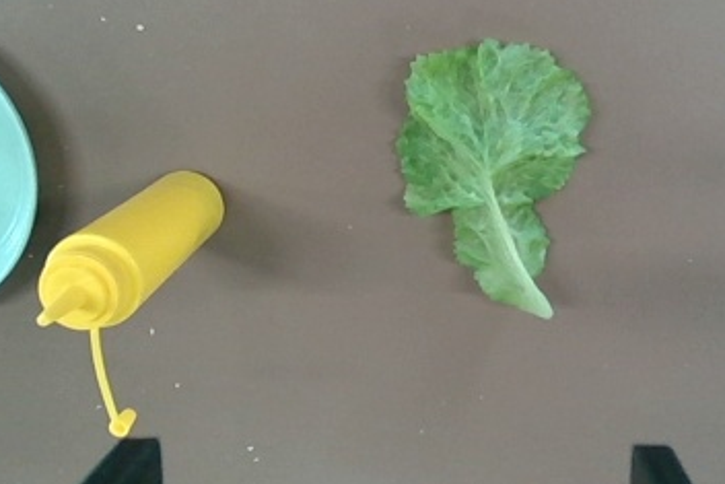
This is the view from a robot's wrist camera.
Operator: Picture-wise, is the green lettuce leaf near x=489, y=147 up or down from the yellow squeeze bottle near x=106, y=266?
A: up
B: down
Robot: A
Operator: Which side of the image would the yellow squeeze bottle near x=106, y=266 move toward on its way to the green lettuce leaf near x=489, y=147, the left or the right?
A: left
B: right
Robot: B
